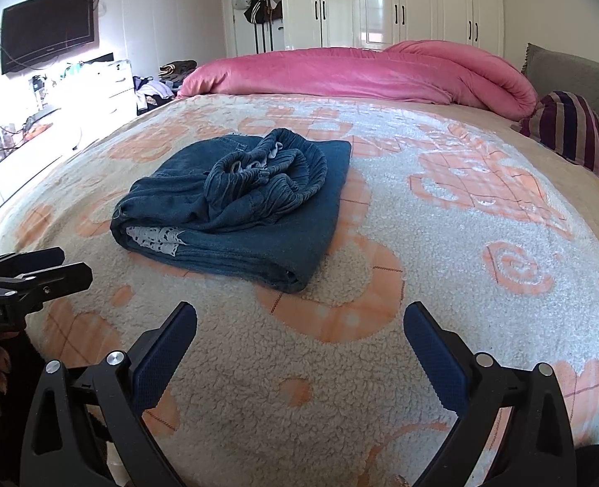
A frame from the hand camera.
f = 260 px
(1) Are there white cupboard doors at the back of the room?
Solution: Yes, there are.
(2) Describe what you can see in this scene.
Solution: A bedroom is seen from over a bed covered with a fluffy white and orange patterned blanket, with a folded blue garment lying on it. A pink cover is bunched along the far side, with cushions to the right and white cabinets behind. Black gripper jaws show at the bottom, and a cluttered white surface and a dark screen are on the left.
(3) Please tell me the depth of the spot at (319,432) as seen from the camera. Use m. A rough figure will do.
Solution: 0.10 metres
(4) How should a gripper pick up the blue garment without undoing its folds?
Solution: Slide one jaw under the folded stack, close gently over all the layers, and lift slowly while keeping it level.
